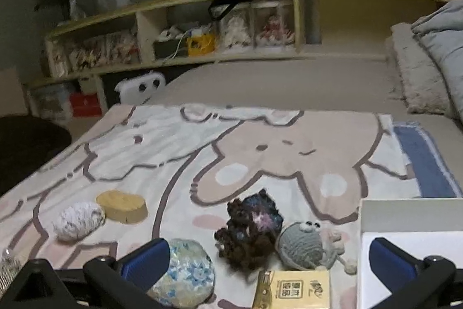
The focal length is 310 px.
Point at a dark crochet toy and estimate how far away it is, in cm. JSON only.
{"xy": [252, 228], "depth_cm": 32.5}
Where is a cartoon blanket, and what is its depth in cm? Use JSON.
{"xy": [190, 157], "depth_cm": 55.4}
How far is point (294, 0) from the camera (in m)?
1.077
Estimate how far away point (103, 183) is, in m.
0.482
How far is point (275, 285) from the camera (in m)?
0.285
